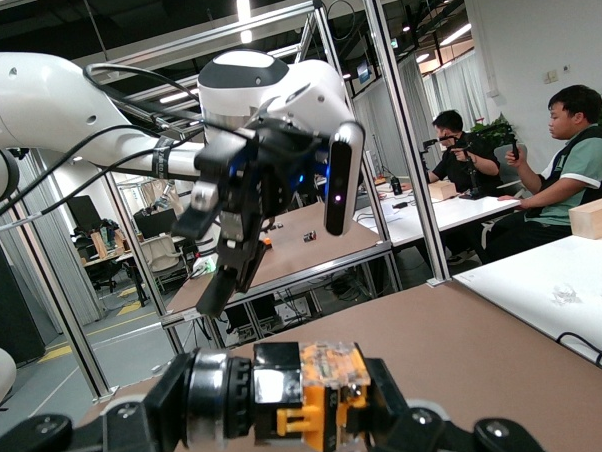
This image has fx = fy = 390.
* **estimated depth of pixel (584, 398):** 629 mm
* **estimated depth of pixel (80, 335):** 1167 mm
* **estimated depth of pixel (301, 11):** 1714 mm
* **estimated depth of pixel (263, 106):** 366 mm
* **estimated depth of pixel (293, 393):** 131 mm
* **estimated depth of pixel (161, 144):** 421 mm
